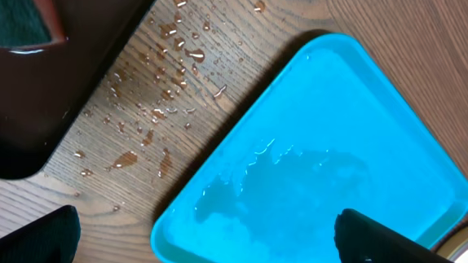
how far ahead along the gripper direction is the green sponge seen at (6, 16)
In centimetres, please. Round it. Don't use digits.
Answer:
Eleven centimetres.
side-to-side offset of the green sponge seen at (6, 16) from fingertips
In centimetres, please. Round it. Don't use digits.
Answer:
Left by thirteen centimetres.
I want to touch the tray seen at (207, 244). How should I move, in my own frame? In centimetres, please. Round it. Don't use digits.
Answer:
Right by zero centimetres, down by nineteen centimetres and forward by fifteen centimetres.
